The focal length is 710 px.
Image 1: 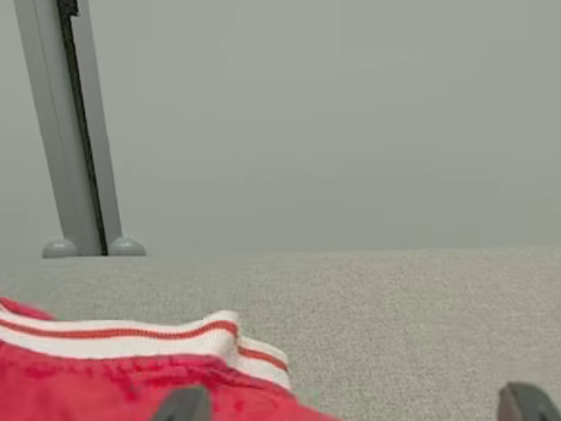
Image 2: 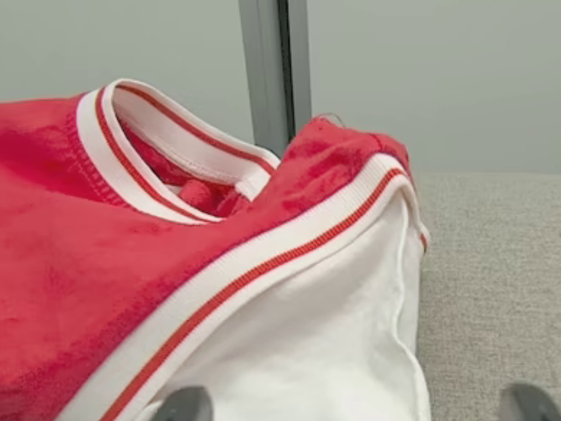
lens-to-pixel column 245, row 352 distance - 8.1 inches
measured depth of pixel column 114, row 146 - 11.5 inches
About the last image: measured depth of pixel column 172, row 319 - 7.9 inches
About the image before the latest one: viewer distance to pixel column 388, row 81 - 29.5 inches
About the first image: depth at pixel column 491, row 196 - 31.7 inches
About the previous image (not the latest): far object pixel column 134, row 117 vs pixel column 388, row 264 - pixel column 134, row 117
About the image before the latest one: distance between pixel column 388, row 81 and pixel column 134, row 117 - 10.4 inches
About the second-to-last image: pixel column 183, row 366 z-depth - 7.7 inches
